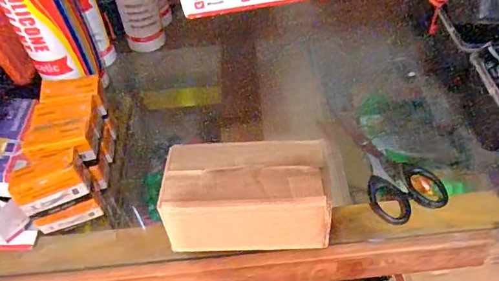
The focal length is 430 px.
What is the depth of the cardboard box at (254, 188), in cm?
33.3
